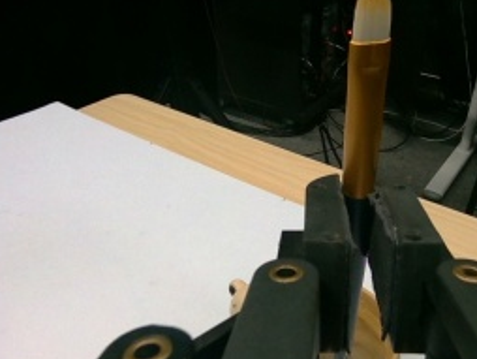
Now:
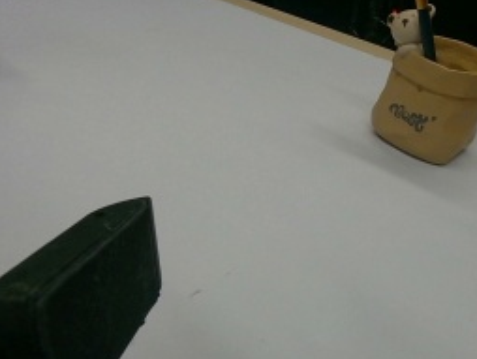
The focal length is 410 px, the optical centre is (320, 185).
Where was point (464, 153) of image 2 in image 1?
out of view
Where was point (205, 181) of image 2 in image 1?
out of view
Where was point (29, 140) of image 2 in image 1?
out of view
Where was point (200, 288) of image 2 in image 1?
out of view
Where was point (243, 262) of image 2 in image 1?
out of view
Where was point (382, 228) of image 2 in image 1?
out of view
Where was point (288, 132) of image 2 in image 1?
out of view
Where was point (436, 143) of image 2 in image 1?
out of view
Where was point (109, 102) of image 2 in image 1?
out of view
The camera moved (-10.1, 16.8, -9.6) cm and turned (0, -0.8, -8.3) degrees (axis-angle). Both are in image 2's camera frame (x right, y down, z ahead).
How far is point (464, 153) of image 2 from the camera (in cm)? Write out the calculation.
In image 1: out of view, so can't triangulate
Depth ≈ 34.0 cm
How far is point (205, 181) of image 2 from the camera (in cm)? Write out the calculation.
In image 1: out of view, so can't triangulate
Depth ≈ 26.9 cm
